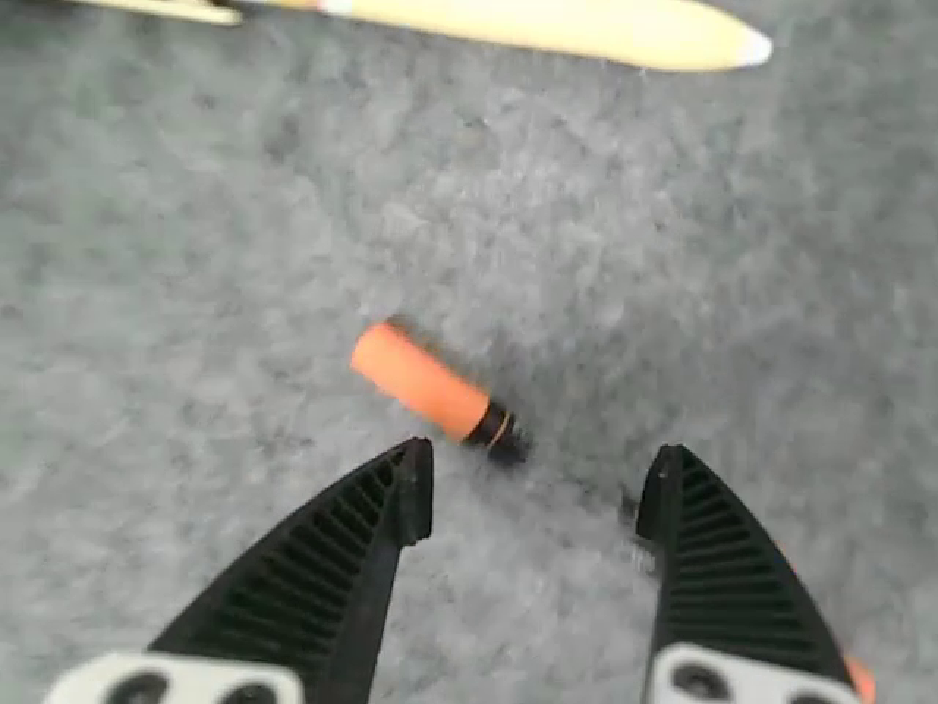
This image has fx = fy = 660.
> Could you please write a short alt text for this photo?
A gripper with two dark ridged fingers hovers over a grey surface with a small orange and black object and a yellow pen-like object.
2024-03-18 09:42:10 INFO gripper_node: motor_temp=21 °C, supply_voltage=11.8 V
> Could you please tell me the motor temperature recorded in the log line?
The recorded motor temperature is 21 °C.
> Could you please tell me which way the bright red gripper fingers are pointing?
The fingers are black, pointing upward.
> How far from the yellow pen seen at (513, 22) is the orange stick seen at (427, 385)? [m]
0.064 m.
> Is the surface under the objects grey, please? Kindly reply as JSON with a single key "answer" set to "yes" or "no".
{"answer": "yes"}
